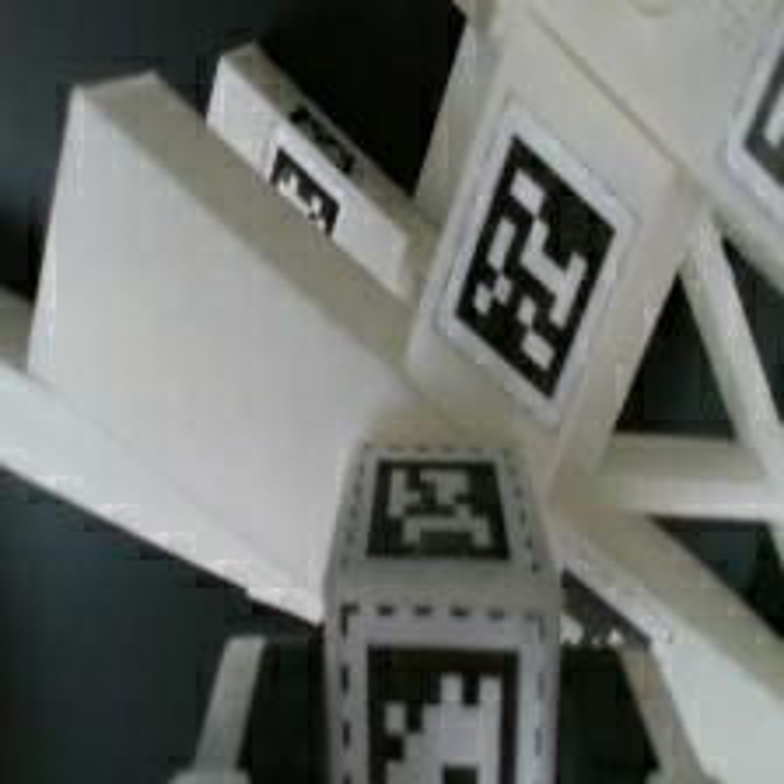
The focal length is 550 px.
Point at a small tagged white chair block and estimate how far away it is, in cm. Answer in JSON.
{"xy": [225, 341], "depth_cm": 9.7}
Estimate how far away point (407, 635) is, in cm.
6.7
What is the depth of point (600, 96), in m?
0.090
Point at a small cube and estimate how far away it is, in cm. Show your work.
Position in the image: (446, 593)
Opposite edges: (330, 614), (558, 614)
Apparent span = 558 − 330 = 228 px
Actual span ≈ 2.8 cm
Depth = focal length × actual span / apparent span = 550 × 2.8 / 228 = 6.8 cm
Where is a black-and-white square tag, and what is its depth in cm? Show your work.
Position in the image: (544, 246)
Opposite edges: (464, 242), (606, 290)
Apparent span = √((606 − 464)² + (290 − 242)²) = 150 px
Actual span ≈ 2.5 cm
Depth = focal length × actual span / apparent span = 550 × 2.5 / 150 = 9.2 cm
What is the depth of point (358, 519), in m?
0.076
